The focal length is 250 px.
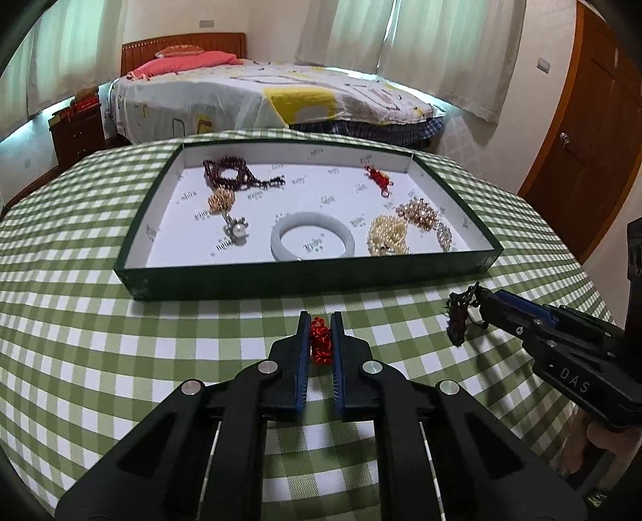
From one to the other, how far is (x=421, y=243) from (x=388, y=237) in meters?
0.043

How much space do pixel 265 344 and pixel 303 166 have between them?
243 millimetres

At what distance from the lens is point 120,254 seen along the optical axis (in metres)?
0.124

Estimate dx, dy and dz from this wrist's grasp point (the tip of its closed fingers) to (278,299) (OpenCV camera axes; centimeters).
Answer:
(-2.9, -0.6, 3.7)

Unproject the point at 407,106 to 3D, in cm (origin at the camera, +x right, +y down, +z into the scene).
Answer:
(43.0, -76.3, 101.8)

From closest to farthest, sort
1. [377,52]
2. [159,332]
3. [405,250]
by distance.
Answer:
1. [159,332]
2. [405,250]
3. [377,52]

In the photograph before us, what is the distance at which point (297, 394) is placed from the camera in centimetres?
7.0

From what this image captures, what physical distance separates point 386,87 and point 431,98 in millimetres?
385

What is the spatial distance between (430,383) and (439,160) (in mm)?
556

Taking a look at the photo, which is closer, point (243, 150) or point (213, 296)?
point (213, 296)

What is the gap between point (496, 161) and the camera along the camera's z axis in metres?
1.267

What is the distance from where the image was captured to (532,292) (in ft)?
0.728

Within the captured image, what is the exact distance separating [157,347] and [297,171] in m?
0.251

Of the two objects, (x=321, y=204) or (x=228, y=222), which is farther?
(x=321, y=204)

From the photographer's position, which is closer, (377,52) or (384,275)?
(384,275)

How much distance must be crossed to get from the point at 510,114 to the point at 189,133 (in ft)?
5.751

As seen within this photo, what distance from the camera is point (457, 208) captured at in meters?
0.266

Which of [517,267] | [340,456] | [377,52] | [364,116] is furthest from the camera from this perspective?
[377,52]

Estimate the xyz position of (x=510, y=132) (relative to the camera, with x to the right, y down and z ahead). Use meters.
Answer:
(1.225, -0.818, 1.095)

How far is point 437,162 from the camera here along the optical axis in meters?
0.516

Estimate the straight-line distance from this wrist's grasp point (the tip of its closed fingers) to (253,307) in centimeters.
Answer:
5.4

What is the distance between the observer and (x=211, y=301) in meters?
0.156

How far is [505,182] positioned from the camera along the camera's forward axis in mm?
1289

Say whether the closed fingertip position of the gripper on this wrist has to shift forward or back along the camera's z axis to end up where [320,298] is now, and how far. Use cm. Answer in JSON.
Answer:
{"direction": "forward", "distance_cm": 4.4}

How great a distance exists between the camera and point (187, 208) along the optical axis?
21.6cm

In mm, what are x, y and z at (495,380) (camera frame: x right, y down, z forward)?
(136, 96, 141)

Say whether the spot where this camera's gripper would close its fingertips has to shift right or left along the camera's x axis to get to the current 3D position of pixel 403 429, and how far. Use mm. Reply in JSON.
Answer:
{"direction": "right", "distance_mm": 22}
